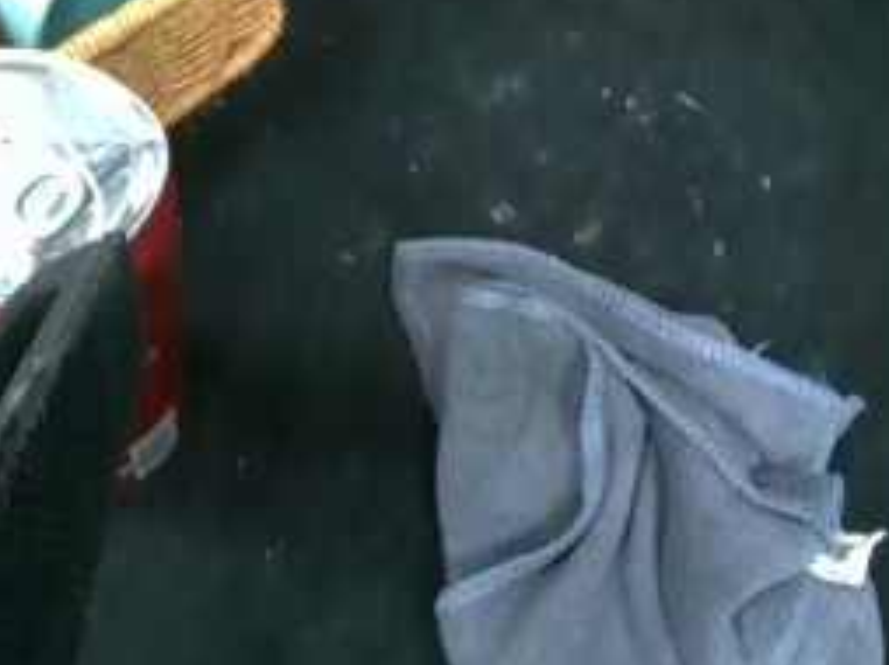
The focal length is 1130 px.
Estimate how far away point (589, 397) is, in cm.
33.0
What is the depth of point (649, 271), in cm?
38.5
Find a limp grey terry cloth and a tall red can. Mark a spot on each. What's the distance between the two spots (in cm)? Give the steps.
Limp grey terry cloth: at (666, 659), depth ≈ 30.2 cm
Tall red can: at (5, 162), depth ≈ 20.2 cm
Difference in the image plane ≈ 18.2 cm
Depth difference = 30.2 − 20.2 = 10.0 cm
Distance = √(difference in the image plane² + depth difference²) = √(18.2² + 10.0²) = 20.8 cm
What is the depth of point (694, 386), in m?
0.330
